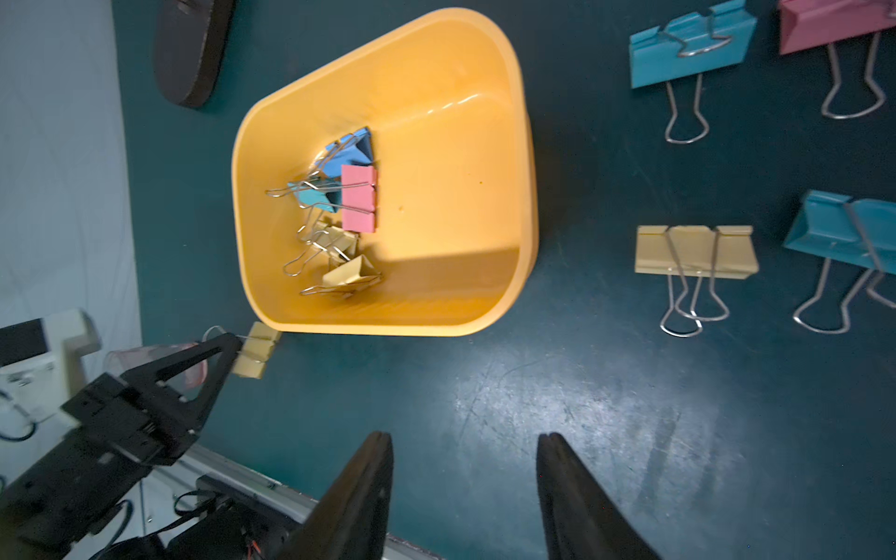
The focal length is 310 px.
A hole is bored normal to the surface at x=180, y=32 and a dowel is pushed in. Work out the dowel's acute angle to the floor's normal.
1 deg

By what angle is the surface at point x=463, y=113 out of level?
1 deg

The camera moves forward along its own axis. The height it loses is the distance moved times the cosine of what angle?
28 deg

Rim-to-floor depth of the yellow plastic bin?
2.6 inches

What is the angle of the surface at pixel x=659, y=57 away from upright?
46 deg

